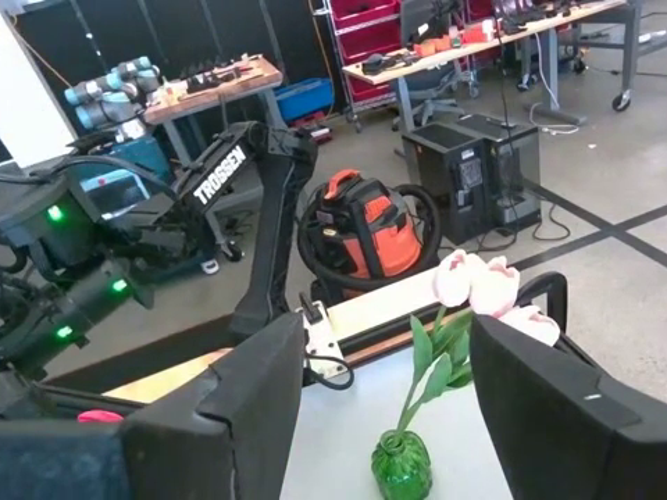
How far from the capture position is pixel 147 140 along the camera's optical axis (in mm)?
2389

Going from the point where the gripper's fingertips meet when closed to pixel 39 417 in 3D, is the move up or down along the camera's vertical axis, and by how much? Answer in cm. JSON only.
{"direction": "down", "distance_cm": 10.4}

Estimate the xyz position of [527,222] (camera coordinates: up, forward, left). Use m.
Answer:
(0.142, 2.318, -1.019)

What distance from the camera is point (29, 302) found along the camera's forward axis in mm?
372

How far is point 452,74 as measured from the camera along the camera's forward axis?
3.73 metres

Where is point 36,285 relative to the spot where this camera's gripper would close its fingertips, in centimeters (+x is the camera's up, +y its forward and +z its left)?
(-1.1, 27.5, 26.4)

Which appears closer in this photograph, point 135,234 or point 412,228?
point 135,234

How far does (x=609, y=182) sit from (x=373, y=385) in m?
2.46

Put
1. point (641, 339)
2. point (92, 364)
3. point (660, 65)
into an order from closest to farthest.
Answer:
point (641, 339) < point (92, 364) < point (660, 65)

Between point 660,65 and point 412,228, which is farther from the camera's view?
point 660,65

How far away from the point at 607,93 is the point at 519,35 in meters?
1.30

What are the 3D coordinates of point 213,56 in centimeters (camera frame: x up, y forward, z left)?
(163.1, 380.3, 100.8)

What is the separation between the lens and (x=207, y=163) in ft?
1.71

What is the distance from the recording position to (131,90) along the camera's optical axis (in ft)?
8.22

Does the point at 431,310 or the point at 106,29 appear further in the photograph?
the point at 106,29

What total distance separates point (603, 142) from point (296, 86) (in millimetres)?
2405

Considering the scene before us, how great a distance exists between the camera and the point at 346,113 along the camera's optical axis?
4.46m

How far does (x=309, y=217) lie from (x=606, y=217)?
151.4 cm

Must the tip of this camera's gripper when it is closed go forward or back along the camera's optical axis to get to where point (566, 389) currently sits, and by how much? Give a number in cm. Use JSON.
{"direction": "back", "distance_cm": 4.1}

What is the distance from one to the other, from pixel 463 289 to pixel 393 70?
273.1cm

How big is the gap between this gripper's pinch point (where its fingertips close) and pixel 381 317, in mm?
649

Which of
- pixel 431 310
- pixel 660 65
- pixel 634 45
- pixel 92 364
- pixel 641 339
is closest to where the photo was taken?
pixel 431 310

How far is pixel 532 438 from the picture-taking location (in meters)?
0.08

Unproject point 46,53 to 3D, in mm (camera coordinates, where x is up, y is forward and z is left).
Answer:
(1589, 3675, 2316)

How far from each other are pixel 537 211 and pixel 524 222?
0.291 feet

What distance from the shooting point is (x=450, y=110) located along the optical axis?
3.71m

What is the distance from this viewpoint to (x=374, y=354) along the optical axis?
0.67 m
